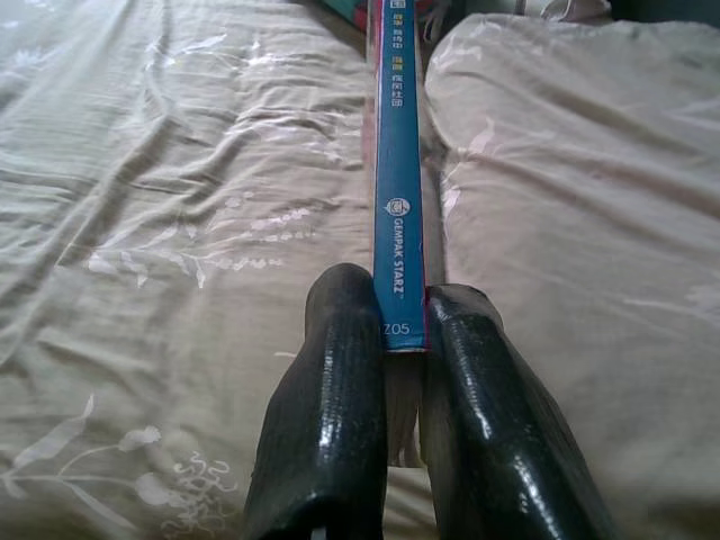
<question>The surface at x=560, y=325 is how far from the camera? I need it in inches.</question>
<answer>11.8 in</answer>
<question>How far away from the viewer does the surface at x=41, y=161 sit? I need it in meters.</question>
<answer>0.522 m</answer>
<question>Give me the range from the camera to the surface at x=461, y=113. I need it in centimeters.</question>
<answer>47.9 cm</answer>
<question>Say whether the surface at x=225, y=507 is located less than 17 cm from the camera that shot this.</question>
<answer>No</answer>
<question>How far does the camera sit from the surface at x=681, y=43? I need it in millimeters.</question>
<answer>512 mm</answer>
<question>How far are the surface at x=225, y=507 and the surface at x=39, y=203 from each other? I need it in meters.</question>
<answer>0.380 m</answer>
